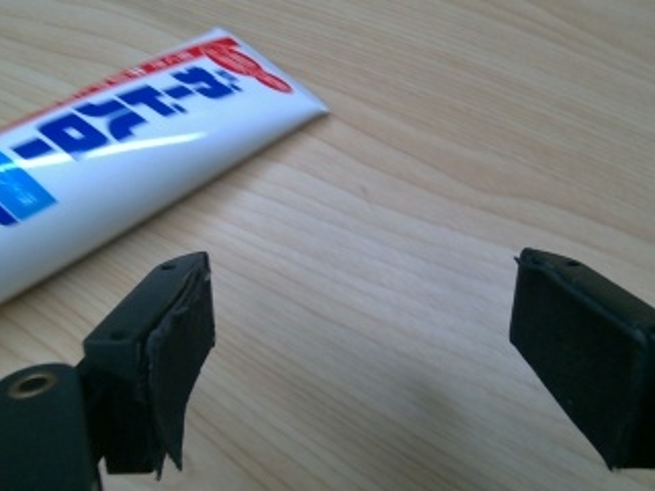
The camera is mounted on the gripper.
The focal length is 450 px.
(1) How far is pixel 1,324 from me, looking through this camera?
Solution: ~13.7 cm
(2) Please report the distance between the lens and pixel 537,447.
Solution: ~12.4 cm
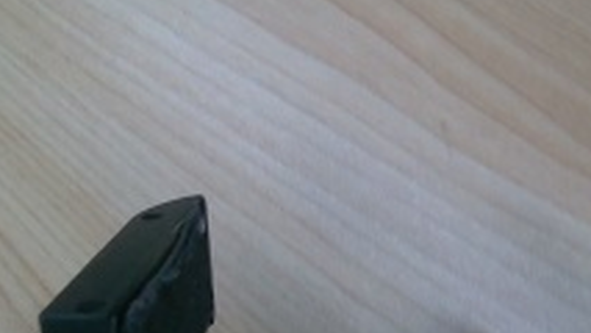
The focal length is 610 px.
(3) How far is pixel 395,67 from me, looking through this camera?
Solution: ~15.5 cm
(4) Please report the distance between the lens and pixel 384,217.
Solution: ~13.6 cm
